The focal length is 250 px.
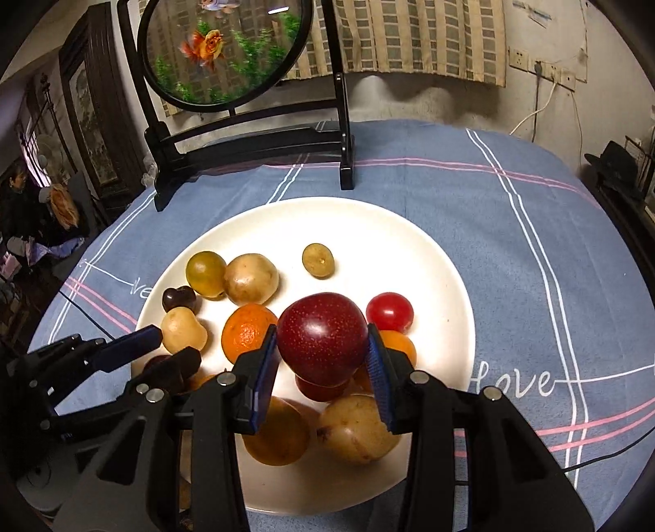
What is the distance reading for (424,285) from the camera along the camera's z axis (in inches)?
6.90

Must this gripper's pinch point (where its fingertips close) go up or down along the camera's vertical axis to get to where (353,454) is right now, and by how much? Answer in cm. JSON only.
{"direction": "down", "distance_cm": 5.5}

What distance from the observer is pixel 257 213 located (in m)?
0.244

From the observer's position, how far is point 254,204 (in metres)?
0.320

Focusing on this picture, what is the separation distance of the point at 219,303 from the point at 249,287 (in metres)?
0.047

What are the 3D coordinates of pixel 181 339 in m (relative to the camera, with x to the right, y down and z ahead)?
(-0.103, 0.052, 0.156)

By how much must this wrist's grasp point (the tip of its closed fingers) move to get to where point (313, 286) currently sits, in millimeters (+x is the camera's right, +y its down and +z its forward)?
(-10, -20, 77)

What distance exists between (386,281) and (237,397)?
0.488 ft

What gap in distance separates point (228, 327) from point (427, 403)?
129 mm

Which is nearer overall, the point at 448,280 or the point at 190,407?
the point at 190,407

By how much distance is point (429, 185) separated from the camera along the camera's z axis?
277 mm

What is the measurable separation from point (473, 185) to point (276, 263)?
252 mm

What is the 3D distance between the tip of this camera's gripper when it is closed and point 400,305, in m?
0.053

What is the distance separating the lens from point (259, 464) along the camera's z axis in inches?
4.57

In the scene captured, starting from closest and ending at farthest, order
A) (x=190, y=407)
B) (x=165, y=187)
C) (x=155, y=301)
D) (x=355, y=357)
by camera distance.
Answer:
(x=190, y=407)
(x=355, y=357)
(x=155, y=301)
(x=165, y=187)

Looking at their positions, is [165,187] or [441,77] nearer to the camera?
[165,187]

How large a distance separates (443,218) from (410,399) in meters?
0.215

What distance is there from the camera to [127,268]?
277mm

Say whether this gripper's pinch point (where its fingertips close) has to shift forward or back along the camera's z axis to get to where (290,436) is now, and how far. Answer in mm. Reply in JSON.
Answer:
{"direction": "back", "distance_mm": 24}

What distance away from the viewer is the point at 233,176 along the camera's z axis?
0.387 metres

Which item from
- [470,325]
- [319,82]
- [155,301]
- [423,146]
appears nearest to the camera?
[470,325]

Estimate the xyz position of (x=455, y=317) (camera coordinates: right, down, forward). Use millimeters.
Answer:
(84, 32, 143)

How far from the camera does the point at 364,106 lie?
82.3 cm

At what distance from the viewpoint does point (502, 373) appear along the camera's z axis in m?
0.129

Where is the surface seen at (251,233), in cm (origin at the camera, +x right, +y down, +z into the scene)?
(-7.2, -3.4, 24.4)

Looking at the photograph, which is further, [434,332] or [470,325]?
[434,332]

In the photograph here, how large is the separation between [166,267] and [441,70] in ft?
2.804
